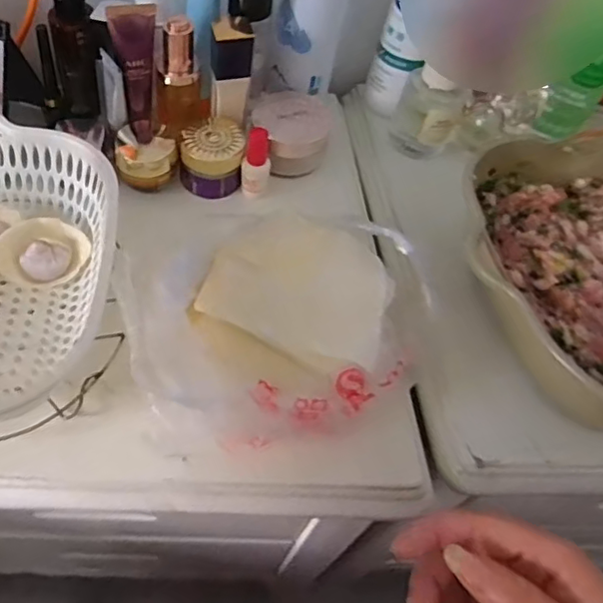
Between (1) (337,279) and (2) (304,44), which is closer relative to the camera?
(1) (337,279)

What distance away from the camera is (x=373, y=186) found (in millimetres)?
549

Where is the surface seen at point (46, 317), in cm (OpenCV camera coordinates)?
(-17.4, 1.1, 38.7)

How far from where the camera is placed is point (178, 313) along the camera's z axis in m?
0.375

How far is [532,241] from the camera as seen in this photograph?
45.3 cm

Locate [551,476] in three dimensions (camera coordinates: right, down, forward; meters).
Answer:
(0.146, 0.100, 0.434)

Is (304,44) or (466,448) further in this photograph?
(304,44)

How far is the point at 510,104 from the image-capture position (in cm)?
52.1

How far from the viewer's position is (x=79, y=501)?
375 millimetres

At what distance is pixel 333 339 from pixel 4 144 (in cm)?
26.3

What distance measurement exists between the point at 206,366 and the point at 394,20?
34.3 centimetres

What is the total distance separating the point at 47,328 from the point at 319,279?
0.183 metres

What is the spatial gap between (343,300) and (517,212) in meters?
0.168

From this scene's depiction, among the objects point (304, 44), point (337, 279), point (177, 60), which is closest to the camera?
point (337, 279)

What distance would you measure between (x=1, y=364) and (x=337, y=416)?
0.684 ft

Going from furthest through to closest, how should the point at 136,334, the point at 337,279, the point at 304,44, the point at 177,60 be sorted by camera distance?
1. the point at 304,44
2. the point at 177,60
3. the point at 337,279
4. the point at 136,334

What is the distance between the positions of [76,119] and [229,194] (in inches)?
5.92

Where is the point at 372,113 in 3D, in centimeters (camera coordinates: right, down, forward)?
(6.7, -18.5, 57.5)

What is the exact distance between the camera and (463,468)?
42.7 centimetres

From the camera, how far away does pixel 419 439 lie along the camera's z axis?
1.434 feet

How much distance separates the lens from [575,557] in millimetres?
337

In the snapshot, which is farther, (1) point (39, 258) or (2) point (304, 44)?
(2) point (304, 44)

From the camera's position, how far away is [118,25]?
39.5 cm
